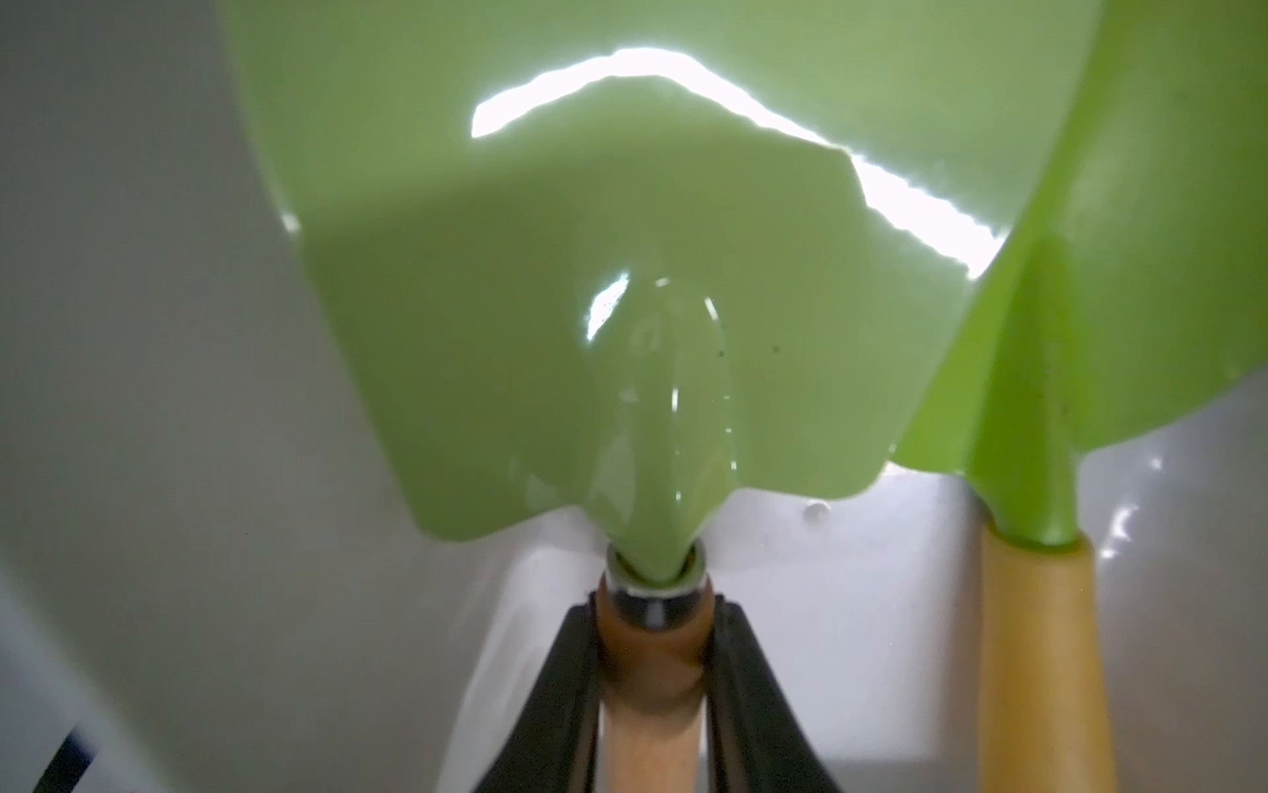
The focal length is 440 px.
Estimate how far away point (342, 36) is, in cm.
4.8
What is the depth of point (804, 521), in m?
0.101
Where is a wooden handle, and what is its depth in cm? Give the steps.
Location: (654, 764)
Opposite edges: (603, 687), (703, 687)
Size in pixels = 703 - 603 = 100 px
Real size: about 1.8 cm
Depth = focal length * real size / size in pixels = 440 * 1.8 / 100 = 7.9 cm
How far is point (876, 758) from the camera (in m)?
0.131
